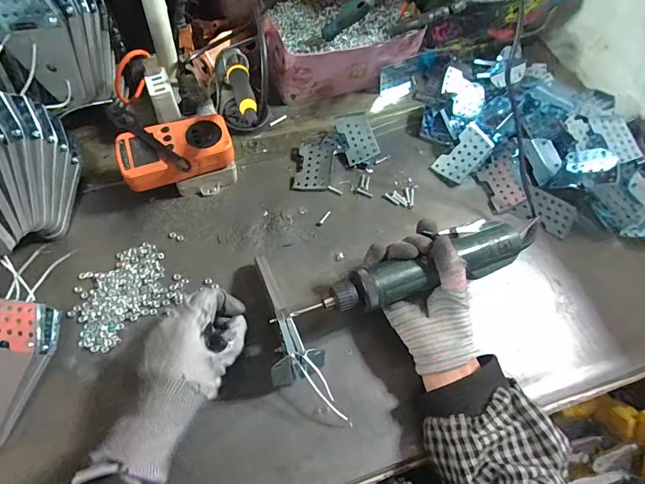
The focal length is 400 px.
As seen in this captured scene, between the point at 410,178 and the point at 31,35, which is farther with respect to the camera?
the point at 410,178

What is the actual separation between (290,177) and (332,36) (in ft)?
0.68

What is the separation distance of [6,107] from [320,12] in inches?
17.43

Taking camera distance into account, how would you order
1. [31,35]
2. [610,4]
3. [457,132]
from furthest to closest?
[610,4], [457,132], [31,35]

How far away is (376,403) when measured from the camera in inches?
15.95

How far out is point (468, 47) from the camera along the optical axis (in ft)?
2.16

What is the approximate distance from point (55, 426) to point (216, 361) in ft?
0.61

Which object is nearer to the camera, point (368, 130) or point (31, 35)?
point (31, 35)

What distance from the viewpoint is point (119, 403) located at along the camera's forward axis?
37.6 centimetres

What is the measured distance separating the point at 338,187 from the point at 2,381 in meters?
0.41

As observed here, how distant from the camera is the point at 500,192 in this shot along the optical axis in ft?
1.81

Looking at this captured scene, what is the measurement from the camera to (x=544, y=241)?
53.0 centimetres

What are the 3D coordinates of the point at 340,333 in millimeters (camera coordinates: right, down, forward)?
(18, 98, 429)

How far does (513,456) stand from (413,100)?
1.591 feet

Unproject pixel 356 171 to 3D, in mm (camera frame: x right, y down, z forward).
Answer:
(44, -96, 543)

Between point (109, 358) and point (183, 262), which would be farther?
point (183, 262)

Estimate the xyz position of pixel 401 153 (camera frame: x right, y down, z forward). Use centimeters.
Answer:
(11.1, -12.7, 57.7)

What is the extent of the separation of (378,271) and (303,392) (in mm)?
145

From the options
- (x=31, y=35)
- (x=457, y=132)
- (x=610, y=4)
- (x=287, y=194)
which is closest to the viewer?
(x=31, y=35)

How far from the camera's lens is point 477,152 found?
1.798 feet

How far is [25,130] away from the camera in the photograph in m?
0.37

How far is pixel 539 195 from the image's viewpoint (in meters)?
0.55

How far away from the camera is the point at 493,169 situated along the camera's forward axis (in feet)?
1.86
